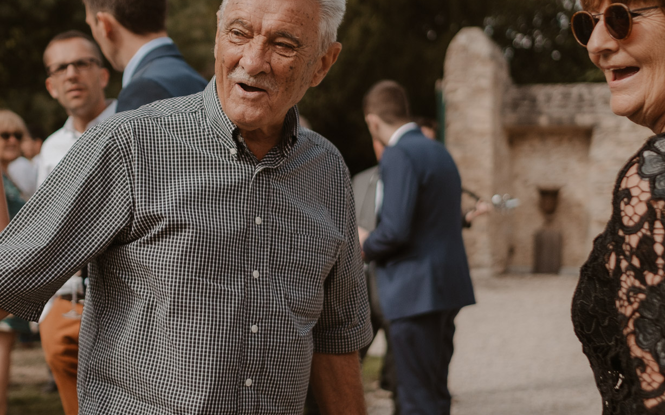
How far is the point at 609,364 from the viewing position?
1720 millimetres

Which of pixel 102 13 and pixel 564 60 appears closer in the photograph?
pixel 102 13

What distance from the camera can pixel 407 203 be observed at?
5.14 meters

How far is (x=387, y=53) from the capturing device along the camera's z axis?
92.6 feet

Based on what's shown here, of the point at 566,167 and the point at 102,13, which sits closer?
the point at 102,13

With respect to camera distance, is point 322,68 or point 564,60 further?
point 564,60

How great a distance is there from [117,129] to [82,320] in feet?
1.58

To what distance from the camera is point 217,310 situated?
1981 millimetres

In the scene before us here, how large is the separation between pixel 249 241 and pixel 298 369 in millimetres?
336

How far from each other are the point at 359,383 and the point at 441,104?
54.4ft

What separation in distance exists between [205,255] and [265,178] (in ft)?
0.81

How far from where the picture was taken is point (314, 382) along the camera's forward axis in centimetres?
246

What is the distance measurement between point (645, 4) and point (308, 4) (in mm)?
743

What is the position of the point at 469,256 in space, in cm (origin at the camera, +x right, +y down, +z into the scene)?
(268, 96, 1845)

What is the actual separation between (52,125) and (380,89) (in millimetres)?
11349

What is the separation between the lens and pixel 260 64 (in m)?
2.10

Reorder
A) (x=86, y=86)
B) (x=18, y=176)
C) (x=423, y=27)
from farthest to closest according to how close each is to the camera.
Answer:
(x=423, y=27)
(x=18, y=176)
(x=86, y=86)

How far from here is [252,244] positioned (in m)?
2.05

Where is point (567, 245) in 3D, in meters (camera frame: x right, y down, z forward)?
(4.82, 0.80, 19.53)

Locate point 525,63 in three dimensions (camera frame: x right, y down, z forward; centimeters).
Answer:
(677, -508, 3367)

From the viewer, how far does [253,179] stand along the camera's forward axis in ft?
6.84

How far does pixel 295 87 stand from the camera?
2181mm

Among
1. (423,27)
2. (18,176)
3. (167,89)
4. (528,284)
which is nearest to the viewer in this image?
(167,89)
